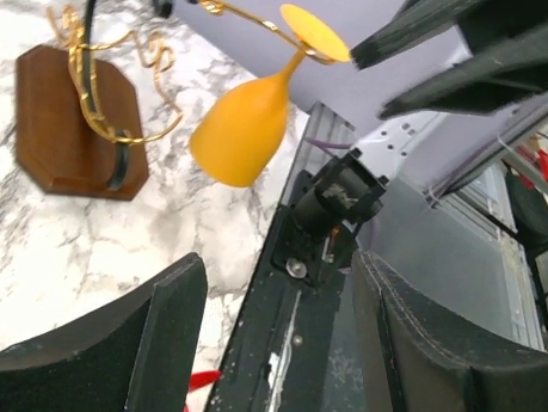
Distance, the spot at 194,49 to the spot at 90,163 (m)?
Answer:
0.331 m
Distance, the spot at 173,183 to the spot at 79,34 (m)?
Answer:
0.198 m
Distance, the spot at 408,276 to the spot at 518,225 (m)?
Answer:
1.136 m
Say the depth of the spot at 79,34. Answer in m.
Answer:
0.461 m
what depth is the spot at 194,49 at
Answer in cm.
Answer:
76.6 cm
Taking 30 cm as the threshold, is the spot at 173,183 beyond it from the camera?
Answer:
Yes
